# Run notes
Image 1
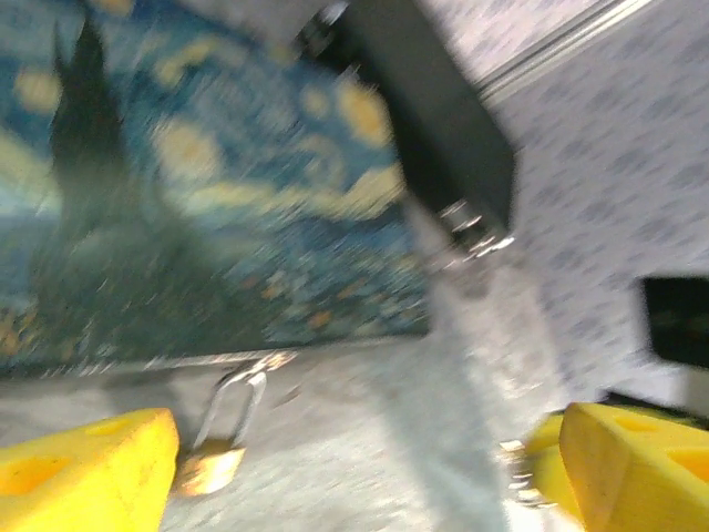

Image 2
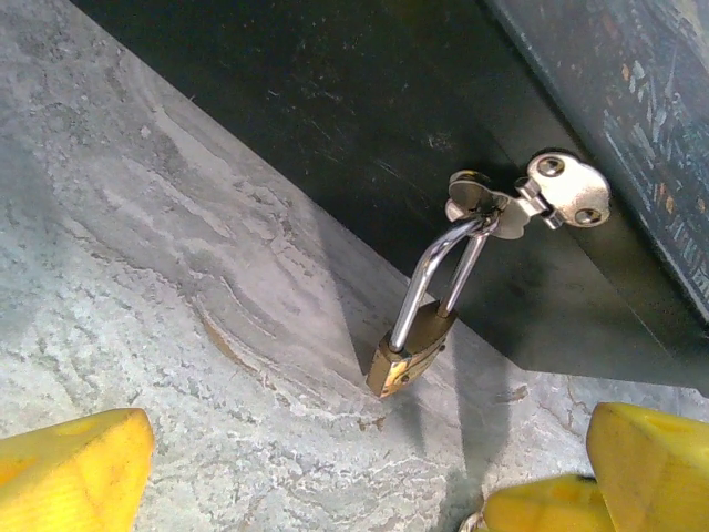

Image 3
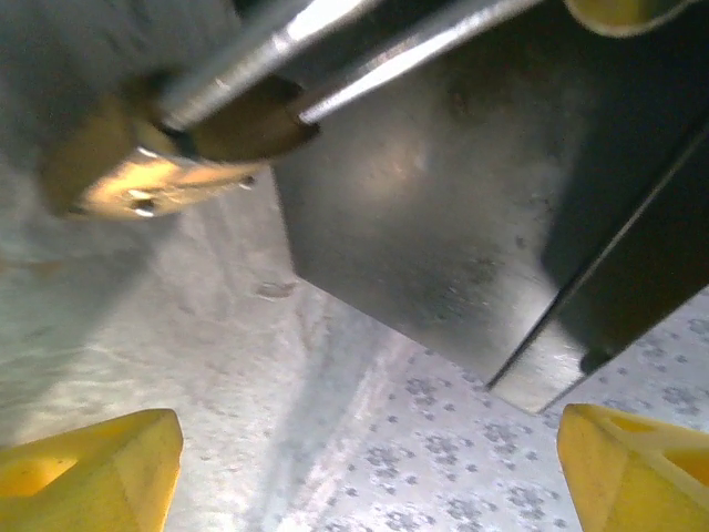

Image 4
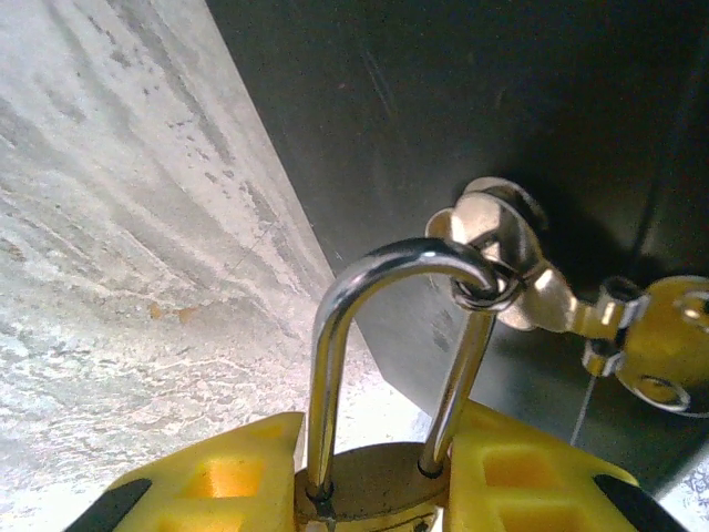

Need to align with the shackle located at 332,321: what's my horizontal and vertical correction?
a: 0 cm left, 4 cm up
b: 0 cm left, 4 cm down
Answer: a: 0 cm left, 4 cm up
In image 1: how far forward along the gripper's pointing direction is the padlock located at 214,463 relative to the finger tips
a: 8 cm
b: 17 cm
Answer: a: 8 cm
